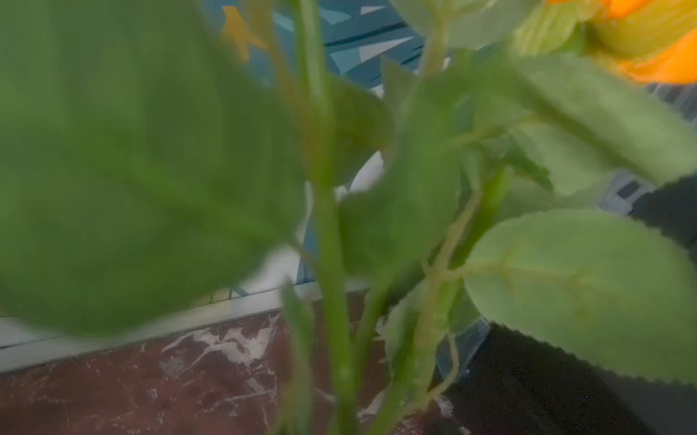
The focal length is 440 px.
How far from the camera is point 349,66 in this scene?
0.311 metres

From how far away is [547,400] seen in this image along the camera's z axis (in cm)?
26.2

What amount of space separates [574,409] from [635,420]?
34 millimetres

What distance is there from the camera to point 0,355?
0.386m

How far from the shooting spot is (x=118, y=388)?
373mm

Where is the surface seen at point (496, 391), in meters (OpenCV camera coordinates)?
(0.096, 0.104, 0.290)

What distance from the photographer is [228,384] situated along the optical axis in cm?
38.0

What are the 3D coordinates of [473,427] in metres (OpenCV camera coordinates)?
(0.099, 0.152, 0.353)

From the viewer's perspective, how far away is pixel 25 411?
1.170 ft

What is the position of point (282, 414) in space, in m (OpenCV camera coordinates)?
(-0.053, 0.146, 0.367)

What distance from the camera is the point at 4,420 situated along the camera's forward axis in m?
0.352

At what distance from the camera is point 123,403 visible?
1.198 feet

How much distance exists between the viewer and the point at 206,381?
0.381 m
